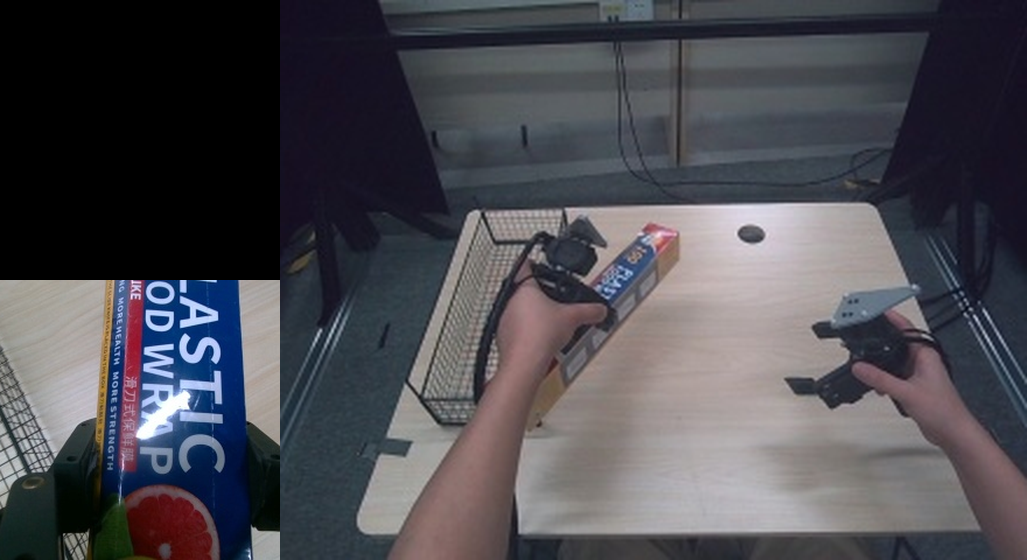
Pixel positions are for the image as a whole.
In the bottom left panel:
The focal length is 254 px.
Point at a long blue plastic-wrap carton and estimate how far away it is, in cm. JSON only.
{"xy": [177, 397], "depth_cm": 8.4}
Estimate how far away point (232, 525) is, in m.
0.07
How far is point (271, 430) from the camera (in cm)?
25.5
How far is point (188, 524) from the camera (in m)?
0.07
